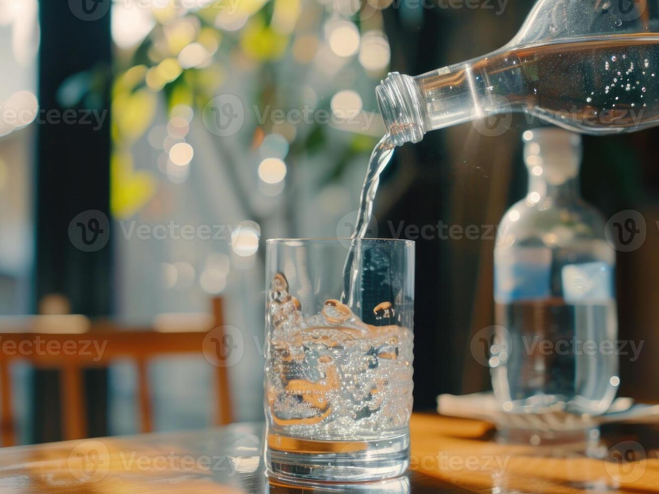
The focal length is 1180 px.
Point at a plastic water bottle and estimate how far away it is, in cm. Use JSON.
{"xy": [552, 292], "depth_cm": 86.4}
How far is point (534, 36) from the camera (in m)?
0.696
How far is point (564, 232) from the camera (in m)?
0.869
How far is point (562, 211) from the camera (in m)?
0.872
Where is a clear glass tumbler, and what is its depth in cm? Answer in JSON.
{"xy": [338, 359], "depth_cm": 61.5}
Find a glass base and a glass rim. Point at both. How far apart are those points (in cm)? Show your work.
Glass base: at (335, 458), depth ≈ 61.2 cm
Glass rim: at (339, 239), depth ≈ 60.9 cm
Offset in the image plane ≈ 11.4 cm
Depth offset = 61.2 - 60.9 = 0.3 cm
Total distance = √(offset in the image plane² + depth offset²) = √(11.4² + 0.3²) = 11.4 cm
